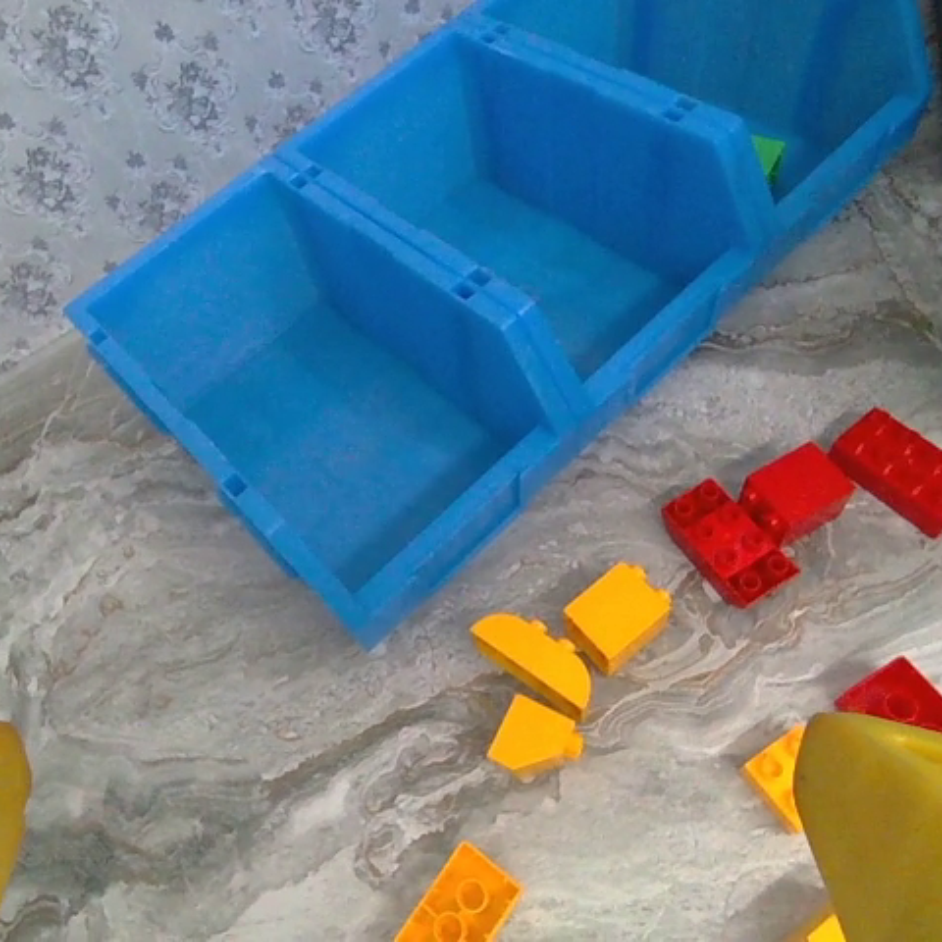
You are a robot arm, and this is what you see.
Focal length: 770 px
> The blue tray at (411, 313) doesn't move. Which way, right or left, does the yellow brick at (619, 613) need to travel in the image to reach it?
left
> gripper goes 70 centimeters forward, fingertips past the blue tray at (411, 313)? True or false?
True.
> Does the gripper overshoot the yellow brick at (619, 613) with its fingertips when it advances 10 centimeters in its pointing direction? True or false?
False.
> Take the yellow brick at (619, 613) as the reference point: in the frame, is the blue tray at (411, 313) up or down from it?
up
